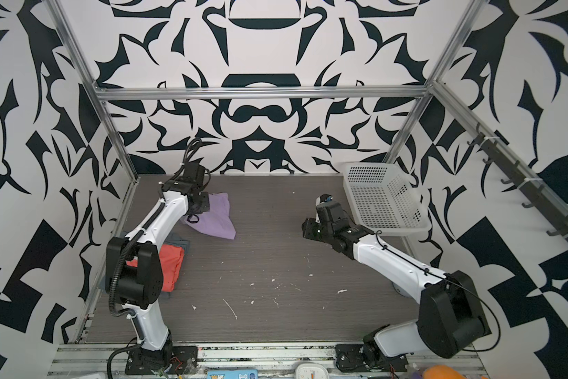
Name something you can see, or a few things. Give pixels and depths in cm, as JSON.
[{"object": "white plastic basket", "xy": [382, 200], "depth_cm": 113.9}, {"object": "aluminium frame", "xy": [431, 91], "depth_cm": 91.4}]
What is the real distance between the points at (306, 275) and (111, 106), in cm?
97.2
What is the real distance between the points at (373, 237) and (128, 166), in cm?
106.1
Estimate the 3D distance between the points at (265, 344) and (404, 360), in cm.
39.5
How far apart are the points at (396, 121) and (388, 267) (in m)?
0.770
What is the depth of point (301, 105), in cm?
102.0
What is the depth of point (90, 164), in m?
0.970
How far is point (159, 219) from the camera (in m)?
0.556
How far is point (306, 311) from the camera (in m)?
0.847
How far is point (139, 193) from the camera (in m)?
1.203
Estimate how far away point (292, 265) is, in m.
0.949
